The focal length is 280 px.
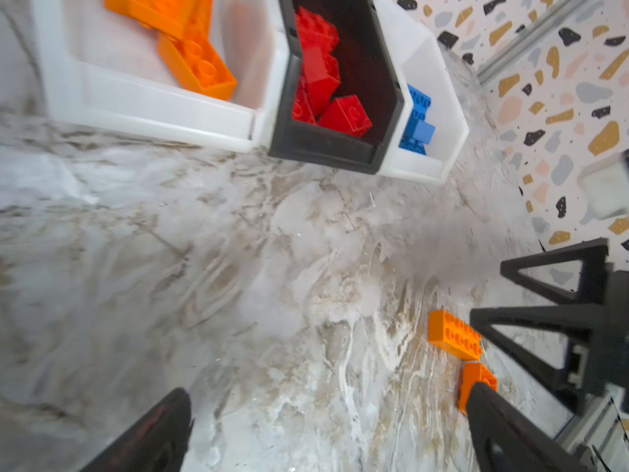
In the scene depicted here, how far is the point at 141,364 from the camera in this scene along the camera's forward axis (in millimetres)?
158

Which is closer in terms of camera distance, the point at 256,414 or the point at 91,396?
the point at 91,396

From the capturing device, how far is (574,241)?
59.2 centimetres

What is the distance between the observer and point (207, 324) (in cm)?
18.2

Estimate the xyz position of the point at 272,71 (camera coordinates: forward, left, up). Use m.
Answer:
(0.191, 0.027, 0.102)

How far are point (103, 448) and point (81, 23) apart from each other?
245 mm

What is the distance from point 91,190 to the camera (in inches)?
6.83

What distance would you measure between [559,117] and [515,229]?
30.9 cm

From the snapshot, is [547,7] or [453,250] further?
[547,7]

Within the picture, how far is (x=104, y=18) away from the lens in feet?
0.699

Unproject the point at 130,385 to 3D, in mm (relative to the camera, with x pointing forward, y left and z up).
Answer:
(153, 98, -75)

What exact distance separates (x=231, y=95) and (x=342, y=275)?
17.3 cm

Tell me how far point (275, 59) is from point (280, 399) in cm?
21.3

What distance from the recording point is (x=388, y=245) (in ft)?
0.995

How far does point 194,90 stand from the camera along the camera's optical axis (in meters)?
0.215

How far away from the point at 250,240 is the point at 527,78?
0.811 metres

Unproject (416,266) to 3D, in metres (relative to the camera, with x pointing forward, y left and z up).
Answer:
(0.318, -0.118, -0.034)

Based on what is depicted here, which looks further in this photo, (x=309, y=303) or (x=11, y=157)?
(x=309, y=303)

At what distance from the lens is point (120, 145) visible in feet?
0.626

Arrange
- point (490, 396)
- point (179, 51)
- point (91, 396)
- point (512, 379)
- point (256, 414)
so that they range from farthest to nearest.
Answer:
1. point (512, 379)
2. point (179, 51)
3. point (256, 414)
4. point (91, 396)
5. point (490, 396)

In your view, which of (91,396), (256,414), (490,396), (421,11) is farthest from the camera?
(421,11)

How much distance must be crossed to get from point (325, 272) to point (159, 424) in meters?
0.177

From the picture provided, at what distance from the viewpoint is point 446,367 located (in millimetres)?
290
